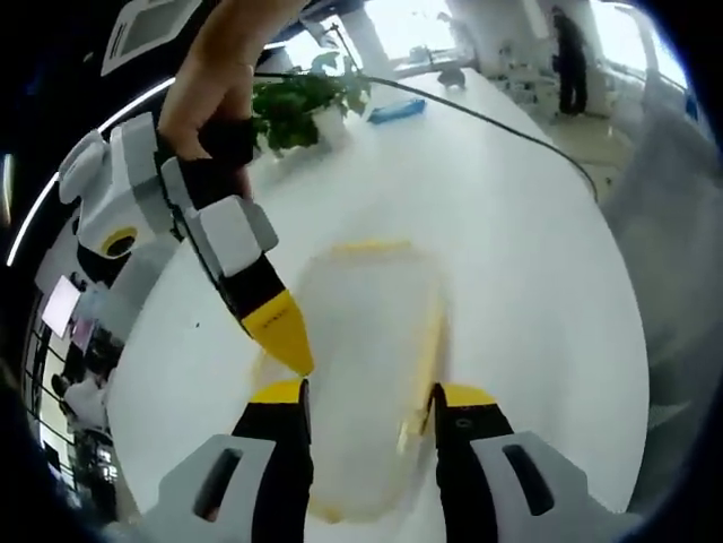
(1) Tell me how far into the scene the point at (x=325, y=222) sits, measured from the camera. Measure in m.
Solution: Roughly 0.355 metres from the viewpoint.
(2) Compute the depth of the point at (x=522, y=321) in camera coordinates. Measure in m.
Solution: I'd estimate 0.161 metres.
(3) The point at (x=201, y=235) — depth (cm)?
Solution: 8.1 centimetres or so.
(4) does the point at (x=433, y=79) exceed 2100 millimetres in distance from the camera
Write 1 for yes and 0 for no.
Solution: 0
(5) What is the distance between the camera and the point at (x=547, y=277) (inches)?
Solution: About 6.7 inches from the camera.
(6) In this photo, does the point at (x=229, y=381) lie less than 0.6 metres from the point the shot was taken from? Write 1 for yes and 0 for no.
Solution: 1
